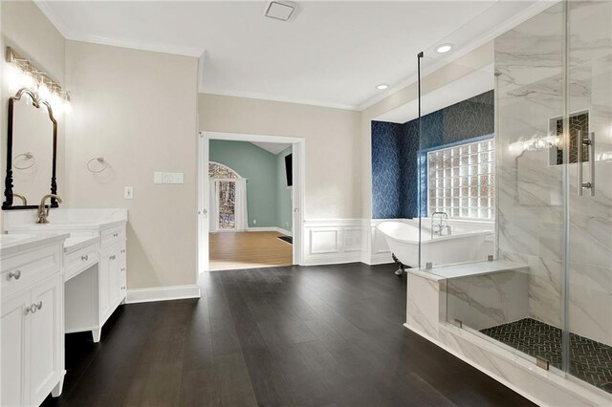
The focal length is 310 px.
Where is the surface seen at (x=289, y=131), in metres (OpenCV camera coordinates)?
(-0.26, -1.11, 4.81)

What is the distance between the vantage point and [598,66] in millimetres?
2213

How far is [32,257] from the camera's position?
53.0 inches

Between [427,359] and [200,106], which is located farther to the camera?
[200,106]

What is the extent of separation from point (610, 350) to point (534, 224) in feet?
3.20

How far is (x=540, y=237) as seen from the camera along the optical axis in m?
2.55

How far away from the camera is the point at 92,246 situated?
213cm

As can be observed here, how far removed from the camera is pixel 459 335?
208 centimetres

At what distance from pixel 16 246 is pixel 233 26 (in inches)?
97.1

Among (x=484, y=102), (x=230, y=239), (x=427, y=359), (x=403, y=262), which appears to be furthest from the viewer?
(x=230, y=239)

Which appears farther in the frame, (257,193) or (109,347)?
(257,193)

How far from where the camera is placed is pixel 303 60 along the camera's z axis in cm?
354

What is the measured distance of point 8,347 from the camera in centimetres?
117

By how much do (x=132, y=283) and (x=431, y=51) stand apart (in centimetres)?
381

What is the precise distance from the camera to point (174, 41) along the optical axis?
3123mm

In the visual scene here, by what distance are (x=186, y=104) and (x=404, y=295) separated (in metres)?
3.09

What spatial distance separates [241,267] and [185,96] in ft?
8.67

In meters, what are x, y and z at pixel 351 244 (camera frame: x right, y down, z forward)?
(0.75, 0.67, 5.17)

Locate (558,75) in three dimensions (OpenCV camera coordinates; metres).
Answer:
(1.95, -0.98, 2.41)

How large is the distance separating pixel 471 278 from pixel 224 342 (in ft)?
6.48

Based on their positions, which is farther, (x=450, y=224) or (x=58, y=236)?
(x=450, y=224)

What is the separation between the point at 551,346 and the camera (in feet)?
6.66

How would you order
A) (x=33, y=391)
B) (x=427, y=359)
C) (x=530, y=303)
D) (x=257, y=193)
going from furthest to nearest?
(x=257, y=193) > (x=530, y=303) > (x=427, y=359) > (x=33, y=391)
